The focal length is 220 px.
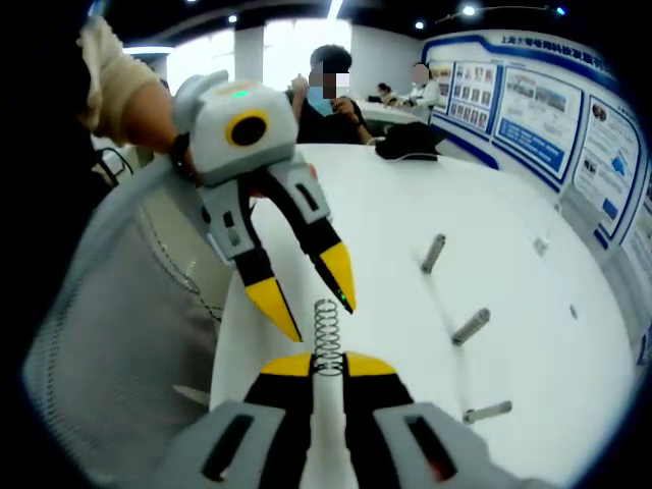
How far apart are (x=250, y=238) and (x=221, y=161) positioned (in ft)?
0.184

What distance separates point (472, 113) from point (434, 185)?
297.7 cm

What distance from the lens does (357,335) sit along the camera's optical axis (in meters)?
0.198

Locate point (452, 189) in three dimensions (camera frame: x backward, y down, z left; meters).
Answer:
(-0.455, -0.155, -0.309)

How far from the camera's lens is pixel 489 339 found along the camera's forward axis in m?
0.185

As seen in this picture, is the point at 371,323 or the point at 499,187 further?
the point at 499,187

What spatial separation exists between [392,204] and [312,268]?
0.695 feet

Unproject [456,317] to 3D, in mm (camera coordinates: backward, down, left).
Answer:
(-210, 77, -150)

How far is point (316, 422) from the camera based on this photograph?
0.444 ft

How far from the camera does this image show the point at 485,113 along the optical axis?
1.785m

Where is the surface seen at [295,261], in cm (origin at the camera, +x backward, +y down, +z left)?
(-26.5, 1.2, 4.1)

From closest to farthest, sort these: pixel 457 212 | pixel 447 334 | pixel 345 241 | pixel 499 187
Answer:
pixel 447 334, pixel 345 241, pixel 457 212, pixel 499 187

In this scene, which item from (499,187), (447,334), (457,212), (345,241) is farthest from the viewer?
(499,187)

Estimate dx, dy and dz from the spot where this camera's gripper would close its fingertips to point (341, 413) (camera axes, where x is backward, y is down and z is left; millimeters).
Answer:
(-17, 74, -7)

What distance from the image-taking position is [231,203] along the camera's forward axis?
13.8 cm

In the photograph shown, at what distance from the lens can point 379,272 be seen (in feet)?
0.845

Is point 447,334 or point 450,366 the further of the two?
point 447,334

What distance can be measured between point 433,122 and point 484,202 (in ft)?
12.564

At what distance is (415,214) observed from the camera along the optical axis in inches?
14.13

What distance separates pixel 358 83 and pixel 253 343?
4.690 meters

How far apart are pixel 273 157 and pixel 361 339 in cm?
17.9

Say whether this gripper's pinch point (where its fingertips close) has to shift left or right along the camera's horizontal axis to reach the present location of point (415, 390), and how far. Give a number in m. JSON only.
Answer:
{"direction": "right", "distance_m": 0.075}

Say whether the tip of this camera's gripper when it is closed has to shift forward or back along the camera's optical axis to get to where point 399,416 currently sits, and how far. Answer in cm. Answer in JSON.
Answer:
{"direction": "back", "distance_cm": 7.8}

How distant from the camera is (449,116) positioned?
2.577 meters

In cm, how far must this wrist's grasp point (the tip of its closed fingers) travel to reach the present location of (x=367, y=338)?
8.0

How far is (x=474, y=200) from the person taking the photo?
0.430m

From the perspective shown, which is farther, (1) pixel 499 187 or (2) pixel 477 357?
(1) pixel 499 187
